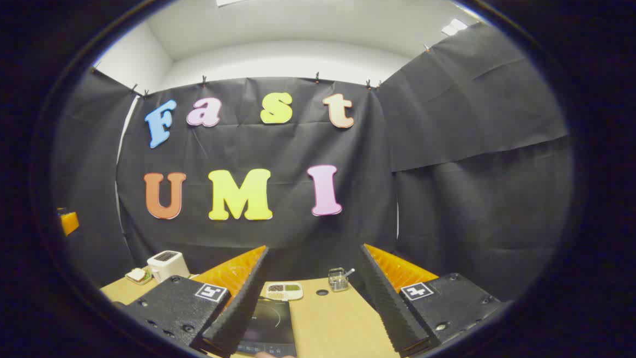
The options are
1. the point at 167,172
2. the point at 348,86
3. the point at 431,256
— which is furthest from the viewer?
the point at 348,86

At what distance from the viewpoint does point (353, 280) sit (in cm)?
89.8

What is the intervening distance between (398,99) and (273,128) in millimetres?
797

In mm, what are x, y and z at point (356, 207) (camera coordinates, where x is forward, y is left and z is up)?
(1003, -227, -189)

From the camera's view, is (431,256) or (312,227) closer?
(431,256)

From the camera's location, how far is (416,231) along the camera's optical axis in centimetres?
80.8

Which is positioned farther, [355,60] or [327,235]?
[355,60]

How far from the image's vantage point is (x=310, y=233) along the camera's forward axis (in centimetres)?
92.9

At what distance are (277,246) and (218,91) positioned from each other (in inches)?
45.74

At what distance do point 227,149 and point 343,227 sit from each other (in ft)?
2.757

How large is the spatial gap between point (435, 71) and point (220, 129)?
4.103ft

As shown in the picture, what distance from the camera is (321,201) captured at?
960 millimetres

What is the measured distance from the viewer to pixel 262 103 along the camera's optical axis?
3.148 ft

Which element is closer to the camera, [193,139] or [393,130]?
[193,139]

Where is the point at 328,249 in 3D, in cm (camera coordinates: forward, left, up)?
(94.3, -6.6, -46.1)

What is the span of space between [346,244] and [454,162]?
769 mm

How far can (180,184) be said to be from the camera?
0.778 metres

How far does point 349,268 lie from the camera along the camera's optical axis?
3.089 feet

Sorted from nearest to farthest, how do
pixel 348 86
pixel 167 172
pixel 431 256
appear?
pixel 431 256 → pixel 167 172 → pixel 348 86

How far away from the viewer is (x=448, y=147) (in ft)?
2.015

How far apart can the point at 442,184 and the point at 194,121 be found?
1.410 meters

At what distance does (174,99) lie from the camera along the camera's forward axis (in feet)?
2.533

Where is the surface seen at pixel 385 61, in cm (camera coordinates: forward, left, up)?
(143.7, -76.8, 149.4)
